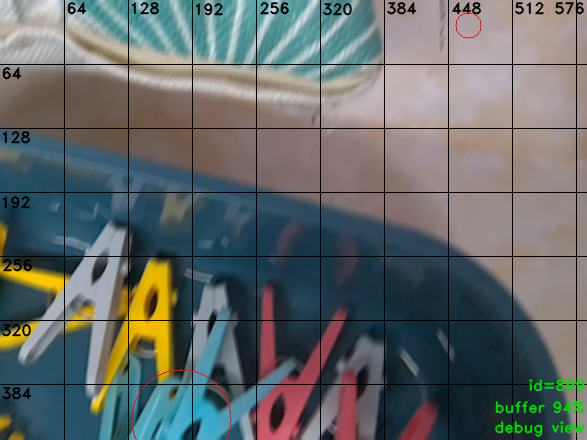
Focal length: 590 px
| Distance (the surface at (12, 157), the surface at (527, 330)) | 15.5 cm |
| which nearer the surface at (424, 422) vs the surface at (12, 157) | the surface at (12, 157) |
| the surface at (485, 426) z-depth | 19.3 cm |
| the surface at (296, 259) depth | 19.9 cm |
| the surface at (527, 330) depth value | 16.8 cm |
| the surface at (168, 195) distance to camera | 17.8 cm |
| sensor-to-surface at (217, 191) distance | 17.0 cm |
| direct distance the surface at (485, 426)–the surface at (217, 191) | 10.5 cm |
